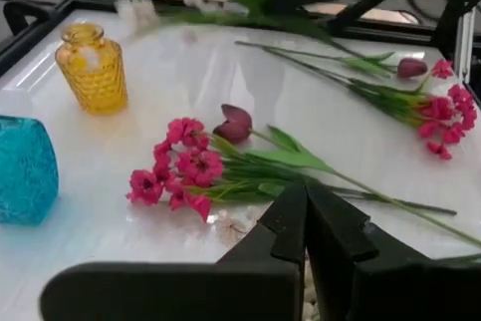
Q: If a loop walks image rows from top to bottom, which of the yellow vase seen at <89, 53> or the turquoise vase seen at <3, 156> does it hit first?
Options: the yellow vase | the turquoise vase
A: the yellow vase
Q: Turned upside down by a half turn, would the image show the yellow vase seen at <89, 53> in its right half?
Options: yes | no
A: yes
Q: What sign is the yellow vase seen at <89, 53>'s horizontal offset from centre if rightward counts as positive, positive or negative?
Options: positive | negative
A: negative
